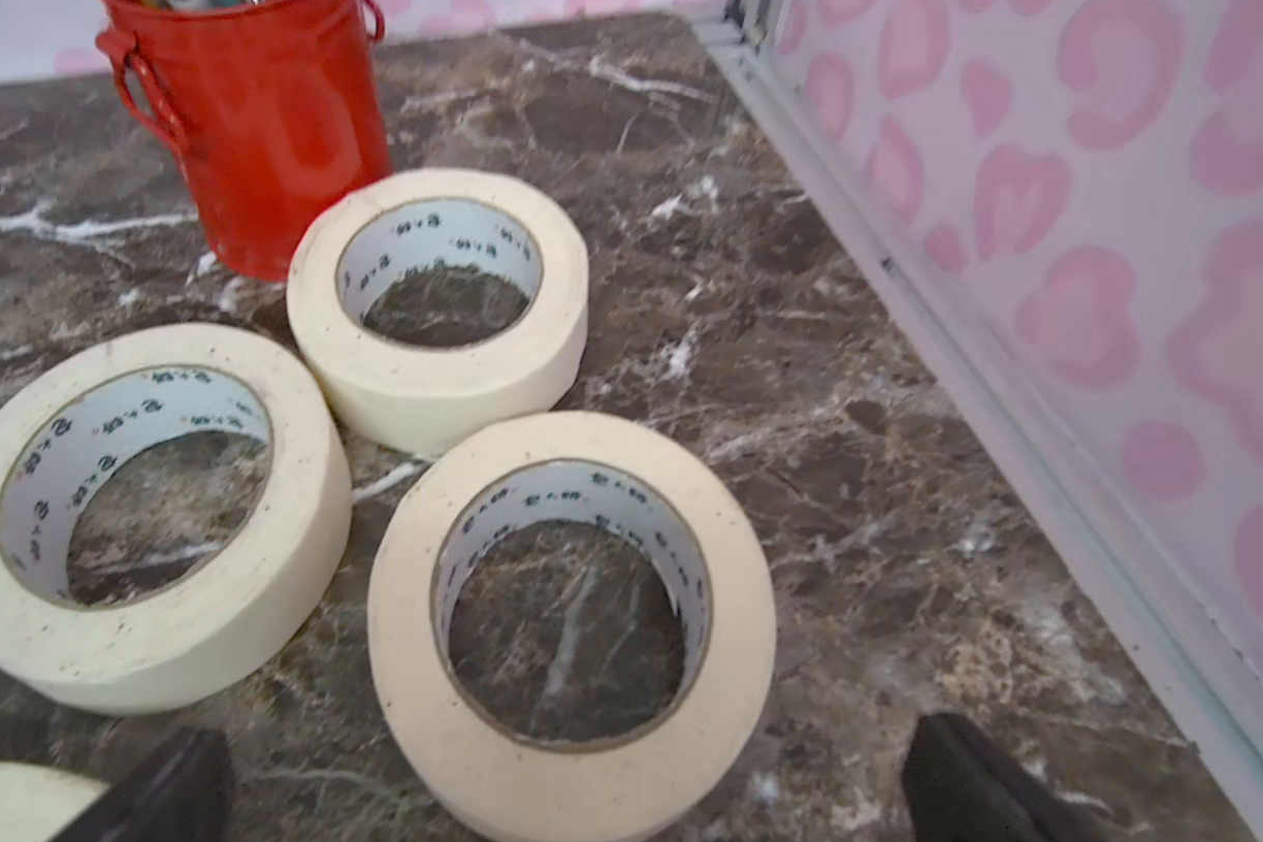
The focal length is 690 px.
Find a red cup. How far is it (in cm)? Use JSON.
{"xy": [287, 122], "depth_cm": 26.0}
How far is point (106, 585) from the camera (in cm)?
23.0
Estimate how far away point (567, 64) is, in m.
0.426
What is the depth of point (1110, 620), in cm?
23.3
